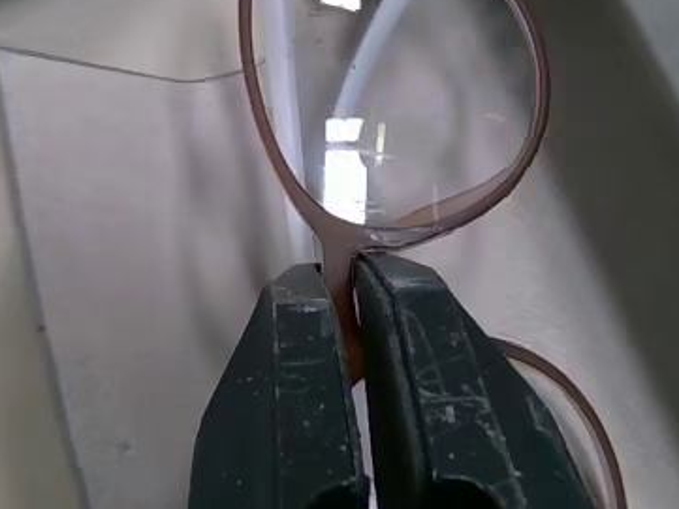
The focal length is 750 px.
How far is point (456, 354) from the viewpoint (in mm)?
77

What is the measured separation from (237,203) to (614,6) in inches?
3.01

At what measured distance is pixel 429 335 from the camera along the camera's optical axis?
79 mm

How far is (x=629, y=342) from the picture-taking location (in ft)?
0.432

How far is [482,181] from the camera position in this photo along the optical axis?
0.130m

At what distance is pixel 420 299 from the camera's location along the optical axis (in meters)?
0.085

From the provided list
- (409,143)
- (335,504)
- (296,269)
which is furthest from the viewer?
(409,143)

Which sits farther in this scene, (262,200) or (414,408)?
(262,200)

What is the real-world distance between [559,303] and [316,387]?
0.075m

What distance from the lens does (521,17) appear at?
0.135 meters

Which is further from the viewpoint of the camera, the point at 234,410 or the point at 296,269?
the point at 296,269

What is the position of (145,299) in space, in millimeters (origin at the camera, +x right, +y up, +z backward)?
(-37, -9, -141)

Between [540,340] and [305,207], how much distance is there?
5.0 cm

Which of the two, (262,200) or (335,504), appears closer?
(335,504)

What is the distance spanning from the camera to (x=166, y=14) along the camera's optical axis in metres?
0.155

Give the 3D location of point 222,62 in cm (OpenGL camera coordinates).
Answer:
(-2.4, 4.0, -15.2)

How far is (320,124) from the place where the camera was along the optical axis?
12.5 cm

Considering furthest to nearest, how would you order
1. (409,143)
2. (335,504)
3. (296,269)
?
(409,143) → (296,269) → (335,504)

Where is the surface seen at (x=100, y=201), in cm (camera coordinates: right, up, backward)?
(-4.8, 1.0, -14.5)

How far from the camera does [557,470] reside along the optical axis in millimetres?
66

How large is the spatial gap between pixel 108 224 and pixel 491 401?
96 millimetres

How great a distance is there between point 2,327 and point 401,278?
9.4 cm

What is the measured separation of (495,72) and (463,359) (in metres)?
0.074
